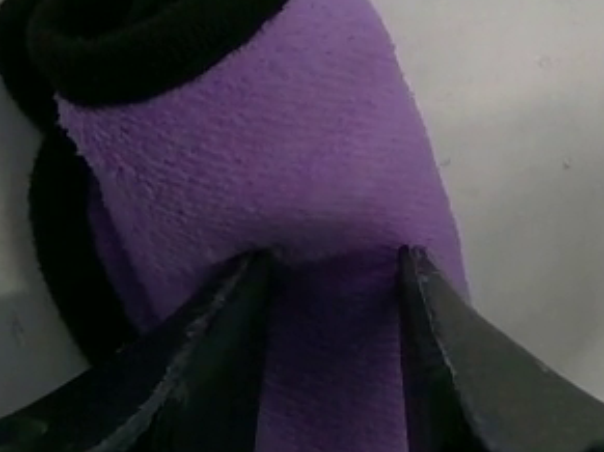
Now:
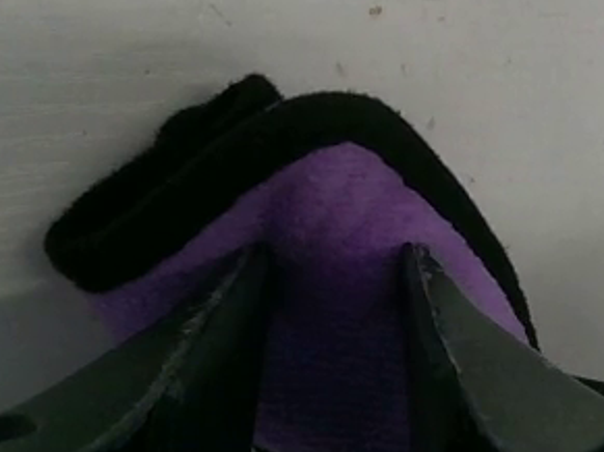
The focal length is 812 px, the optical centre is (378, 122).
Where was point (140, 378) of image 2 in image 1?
on the gripper
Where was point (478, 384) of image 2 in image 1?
on the gripper
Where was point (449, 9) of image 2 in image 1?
out of view
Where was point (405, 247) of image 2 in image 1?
on the gripper
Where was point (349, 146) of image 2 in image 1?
moved
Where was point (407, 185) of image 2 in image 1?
moved
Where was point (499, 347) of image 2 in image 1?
on the gripper
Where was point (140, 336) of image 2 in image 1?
on the gripper
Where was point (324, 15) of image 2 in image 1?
out of view
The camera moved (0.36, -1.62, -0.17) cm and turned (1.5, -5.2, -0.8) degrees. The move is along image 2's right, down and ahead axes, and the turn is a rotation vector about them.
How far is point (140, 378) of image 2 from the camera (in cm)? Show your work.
Same point in image 1: it moves with the camera, so can't triangulate
Estimated depth ~ 8.7 cm
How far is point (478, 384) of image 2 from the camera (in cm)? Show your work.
Same point in image 1: it moves with the camera, so can't triangulate
Estimated depth ~ 8.4 cm
